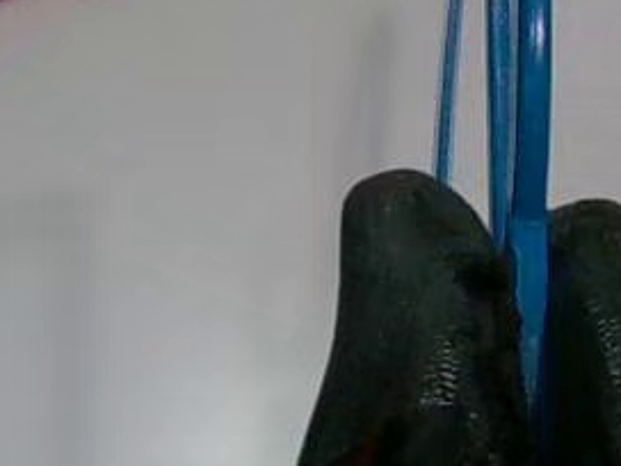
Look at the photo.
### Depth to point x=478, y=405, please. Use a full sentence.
The distance from the camera to point x=478, y=405 is 2.5 in.

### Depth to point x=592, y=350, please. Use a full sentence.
The distance from the camera to point x=592, y=350 is 2.7 in.

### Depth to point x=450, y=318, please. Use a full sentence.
The distance from the camera to point x=450, y=318 is 2.8 in.

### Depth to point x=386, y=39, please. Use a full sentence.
The distance from the camera to point x=386, y=39 is 14.3 in.

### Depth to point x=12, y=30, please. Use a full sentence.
The distance from the camera to point x=12, y=30 is 16.1 in.

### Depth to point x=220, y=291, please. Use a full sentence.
The distance from the camera to point x=220, y=291 is 10.3 in.

